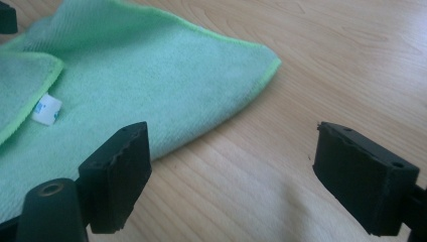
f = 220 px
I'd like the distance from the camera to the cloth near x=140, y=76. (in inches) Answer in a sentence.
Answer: The z-distance from the camera to the cloth near x=140, y=76 is 7.1 inches.
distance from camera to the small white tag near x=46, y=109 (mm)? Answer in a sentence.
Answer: The camera is separated from the small white tag near x=46, y=109 by 160 millimeters.
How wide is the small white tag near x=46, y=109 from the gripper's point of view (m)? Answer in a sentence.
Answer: The real-world width of the small white tag near x=46, y=109 is close to 0.017 meters.
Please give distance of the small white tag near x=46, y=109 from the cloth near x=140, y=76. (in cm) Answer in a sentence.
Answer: Measured in 3D, the distance from the small white tag near x=46, y=109 to the cloth near x=140, y=76 is 7.2 centimeters.
